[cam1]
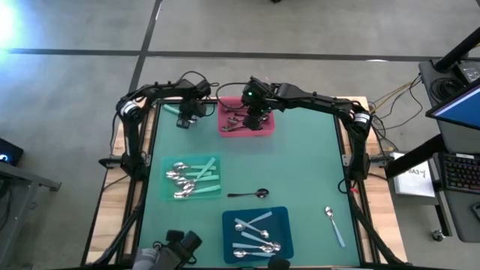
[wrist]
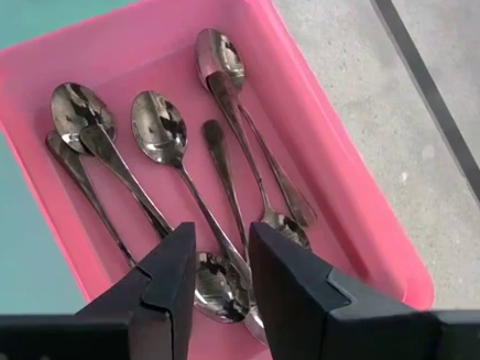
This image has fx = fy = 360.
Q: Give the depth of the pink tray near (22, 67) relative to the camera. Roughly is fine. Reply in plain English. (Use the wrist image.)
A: Roughly 196 mm from the viewpoint.
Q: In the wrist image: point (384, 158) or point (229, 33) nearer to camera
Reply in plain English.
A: The nearer one is point (229, 33).
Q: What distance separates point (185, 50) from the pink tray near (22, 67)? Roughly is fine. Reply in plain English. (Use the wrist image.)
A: 124 mm or so.
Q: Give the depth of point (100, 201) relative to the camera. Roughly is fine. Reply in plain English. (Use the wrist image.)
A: Around 243 mm.
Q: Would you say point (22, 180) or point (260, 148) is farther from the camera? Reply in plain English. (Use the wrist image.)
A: It would be point (260, 148).
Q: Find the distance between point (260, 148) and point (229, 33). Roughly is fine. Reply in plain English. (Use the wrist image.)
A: Roughly 92 mm.
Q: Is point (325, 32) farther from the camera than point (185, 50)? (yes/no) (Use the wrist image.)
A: Yes.
